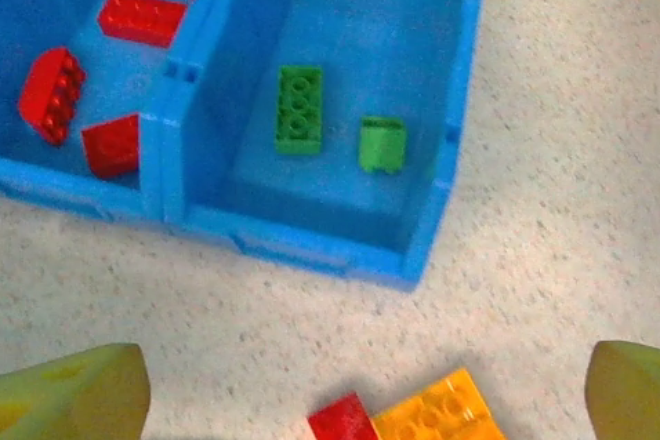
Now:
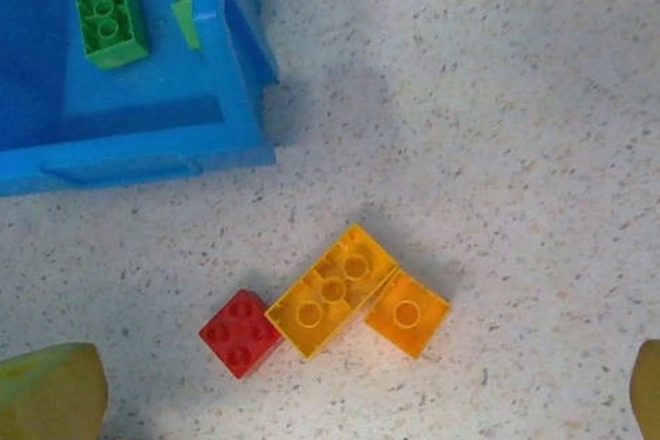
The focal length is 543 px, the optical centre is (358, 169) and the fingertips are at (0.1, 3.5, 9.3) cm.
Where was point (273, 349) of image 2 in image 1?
out of view
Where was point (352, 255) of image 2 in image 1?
[454, 394]
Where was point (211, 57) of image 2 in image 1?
[426, 210]
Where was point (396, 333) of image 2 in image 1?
out of view
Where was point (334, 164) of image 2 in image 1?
[448, 305]
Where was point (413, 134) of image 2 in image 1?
[518, 304]
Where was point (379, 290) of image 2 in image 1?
[467, 431]
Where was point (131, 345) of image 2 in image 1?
[233, 404]
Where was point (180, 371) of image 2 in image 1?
out of view
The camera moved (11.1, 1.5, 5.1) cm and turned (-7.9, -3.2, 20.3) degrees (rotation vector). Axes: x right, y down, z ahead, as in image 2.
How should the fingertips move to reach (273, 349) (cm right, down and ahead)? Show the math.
Match in image 1: out of view, so can't triangulate
Estimated depth ≈ 27.2 cm
Right of the camera = (x - centre x) × depth / focal length = (273 - 358) × 27.2 / 543 = -4.3 cm
Down from the camera = (y - centre y) × depth / focal length = (349 - 169) × 27.2 / 543 = 9.0 cm
From the fingertips = (right, down, depth) - fingertips = (-4.3, 9.0, 27.2) - (0.1, 3.5, 9.3) = (-4.4, 5.5, 17.9) cm
Is that point where the fingertips would close? no
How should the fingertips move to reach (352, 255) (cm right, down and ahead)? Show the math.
Match in image 1: (454, 394)
Lens distortion: small
Without the rotation = (454, 394) rotated by (7.9, 3.2, -20.3) degrees = (538, 264)
Disparity in x = 538 - 352 = 186 px
Pixels from centre = 538 - 358 = 180 px
Depth = (focal length × move right - pixels from centre × move ahead) / disparity = (543 × 11.1 - 180 × 5.1) / 186 = (6027.3 - 918) / 186 = 5109.3 / 186 = 27.5 cm
Right of the camera = (x - centre x) × depth / focal length = (352 - 358) × 27.5 / 543 = -0.3 cm
Down from the camera = (y - centre y) × depth / focal length = (255 - 169) × 27.5 / 543 = 4.4 cm
From the fingertips = (right, down, depth) - fingertips = (-0.3, 4.4, 27.5) - (0.1, 3.5, 9.3) = (-0.4, 0.9, 18.2) cm
Is that point where the fingertips would close? no
